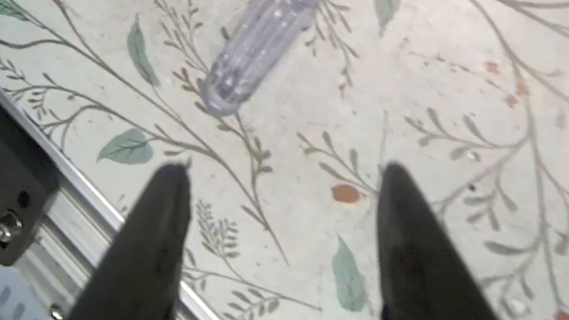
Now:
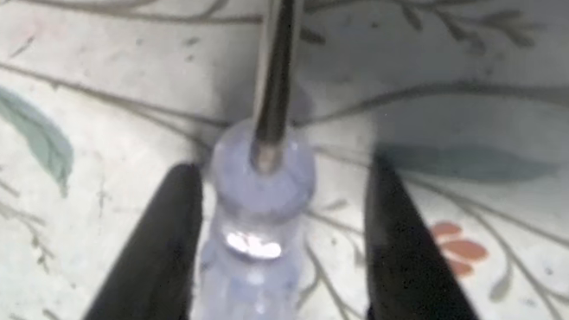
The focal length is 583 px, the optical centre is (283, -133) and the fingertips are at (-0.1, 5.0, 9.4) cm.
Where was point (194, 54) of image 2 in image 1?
out of view
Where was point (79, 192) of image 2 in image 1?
[391, 35]
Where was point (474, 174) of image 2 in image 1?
out of view
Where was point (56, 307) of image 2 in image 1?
[333, 131]
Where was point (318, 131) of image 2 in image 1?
[557, 13]
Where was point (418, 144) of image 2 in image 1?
out of view
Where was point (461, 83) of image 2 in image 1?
out of view
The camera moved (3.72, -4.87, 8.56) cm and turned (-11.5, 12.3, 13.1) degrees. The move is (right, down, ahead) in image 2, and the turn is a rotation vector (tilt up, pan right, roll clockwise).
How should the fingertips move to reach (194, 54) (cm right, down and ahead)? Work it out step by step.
Match in image 1: out of view, so can't triangulate
Depth by eye ≈ 8.7 cm
Right of the camera ≈ -1.3 cm
Down from the camera ≈ 2.6 cm
From the fingertips = (right, down, depth) − fingertips = (-1.3, 2.6, 8.7) − (-0.1, 5.0, 9.4) = (-1.2, -2.4, -0.7) cm
If I closed now, would that point be between the fingertips? no
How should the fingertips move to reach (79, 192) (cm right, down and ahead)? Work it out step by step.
Match in image 1: (391, 35)
Lens distortion: small
Corrected for the turn = (391, 35) rotated by (11.5, -12.3, -13.1) degrees = (284, -101)
Shift in y = -101 − 192 = -293 px
Pixels from centre = -101 − (-133) = 32 px
Depth = (focal length × move down − pixels from centre × move ahead) ÷ shift = (583 × (-4.87) − 32 × 8.56) ÷ (-293) = (-2839.21 − 273.92) ÷ (-293) = -3113.13 ÷ (-293) = 10.6 cm
Right of the camera ≈ -3.7 cm
Down from the camera ≈ 5.5 cm
From the fingertips = (right, down, depth) − fingertips = (-3.7, 5.5, 10.6) − (-0.1, 5.0, 9.4) = (-3.6, 0.5, 1.2) cm
If I closed now, would that point be between the fingertips? maybe
